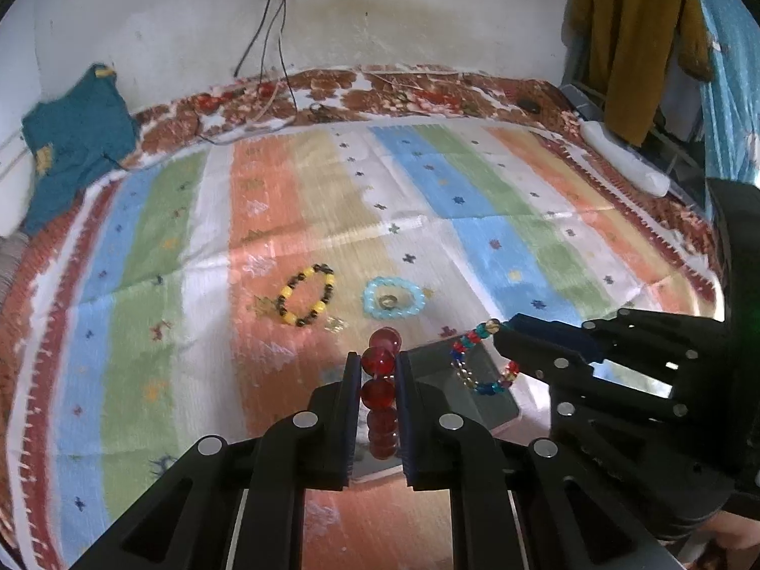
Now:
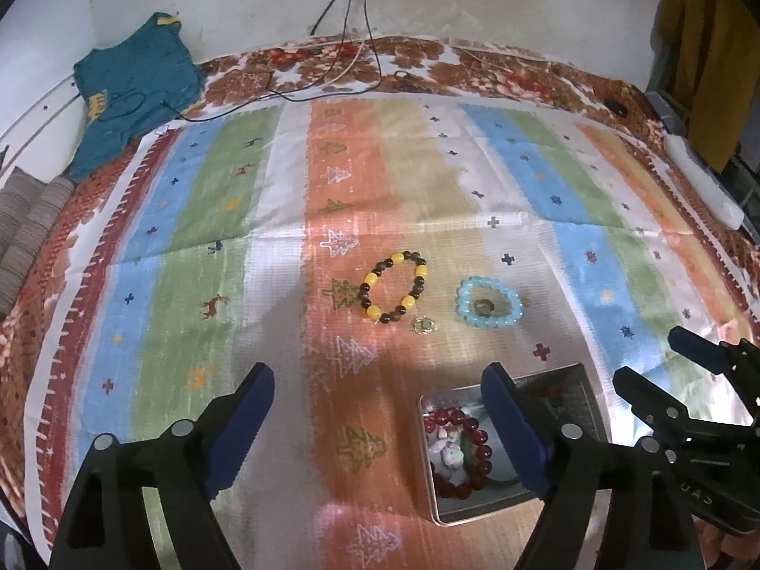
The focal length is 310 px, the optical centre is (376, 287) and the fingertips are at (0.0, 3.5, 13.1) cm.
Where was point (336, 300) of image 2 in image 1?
[258, 313]
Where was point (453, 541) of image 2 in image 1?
[387, 510]
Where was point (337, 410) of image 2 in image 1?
[264, 401]
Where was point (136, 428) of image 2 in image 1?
[107, 443]
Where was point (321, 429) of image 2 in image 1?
[252, 418]
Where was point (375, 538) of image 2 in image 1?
[313, 512]
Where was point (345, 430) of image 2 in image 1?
[272, 417]
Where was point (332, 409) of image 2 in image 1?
[260, 400]
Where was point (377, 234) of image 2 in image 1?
[291, 254]
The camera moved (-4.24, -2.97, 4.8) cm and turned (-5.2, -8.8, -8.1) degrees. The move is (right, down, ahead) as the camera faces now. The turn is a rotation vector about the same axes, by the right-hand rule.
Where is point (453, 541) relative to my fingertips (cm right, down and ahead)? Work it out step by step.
Same point in image 1: (387, 510)
Lens distortion: too large to triangulate
Estimated depth ≈ 17.5 cm
Right of the camera ≈ 5.9 cm
Down from the camera ≈ 19.7 cm
From the fingertips = (right, down, depth) − fingertips = (5.9, 19.7, 17.5) − (0.0, 3.5, 13.1) = (5.9, 16.2, 4.4) cm
Is that point where the fingertips would close? no
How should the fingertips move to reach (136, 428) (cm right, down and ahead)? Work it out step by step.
Same point in image 1: (107, 443)
Lens distortion: large, but it mostly cancels out here
With the camera's turn undone = (107, 443) rotated by (5.2, 8.8, 8.1) degrees = (174, 364)
Shift in y = 364 − 428 = -64 px
Pixels from centre = 364 − 287 = 77 px
Depth = (focal length × move down − pixels from centre × move ahead) ÷ shift = (310 × (-2.97) − 77 × 4.8) ÷ (-64) = (-920.7 − 369.6) ÷ (-64) = -1290.3 ÷ (-64) = 20.2 cm
Right of the camera ≈ -22.6 cm
Down from the camera ≈ 13.2 cm
From the fingertips = (right, down, depth) − fingertips = (-22.6, 13.2, 20.2) − (0.0, 3.5, 13.1) = (-22.6, 9.7, 7.1) cm
Is that point where the fingertips would close? no
